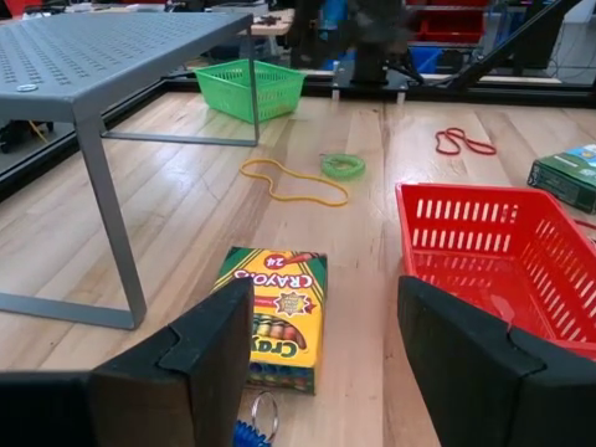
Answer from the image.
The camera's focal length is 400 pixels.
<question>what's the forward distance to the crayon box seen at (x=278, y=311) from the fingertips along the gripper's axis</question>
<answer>Something like 117 mm.</answer>
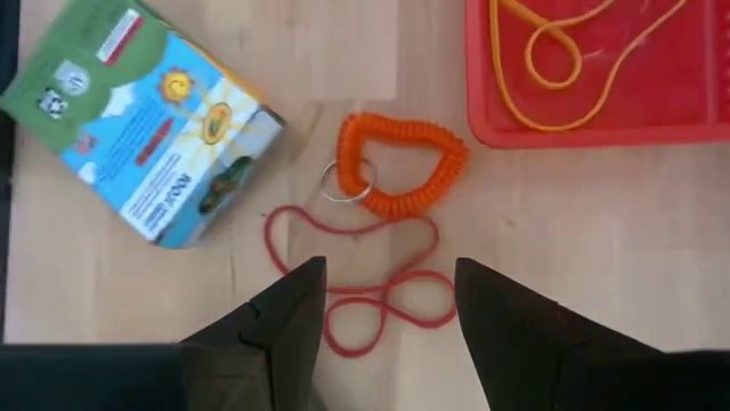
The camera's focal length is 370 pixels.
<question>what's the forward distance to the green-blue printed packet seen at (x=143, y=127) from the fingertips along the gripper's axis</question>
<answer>Something like 55 mm.</answer>
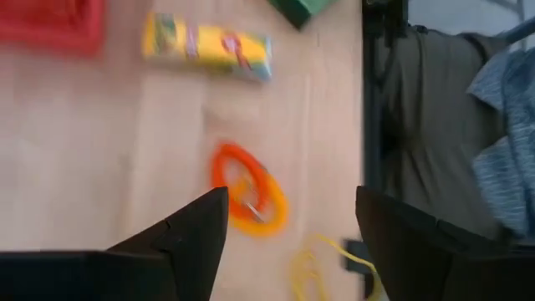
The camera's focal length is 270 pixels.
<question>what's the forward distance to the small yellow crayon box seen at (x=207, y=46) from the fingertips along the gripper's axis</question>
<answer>Something like 108 mm.</answer>
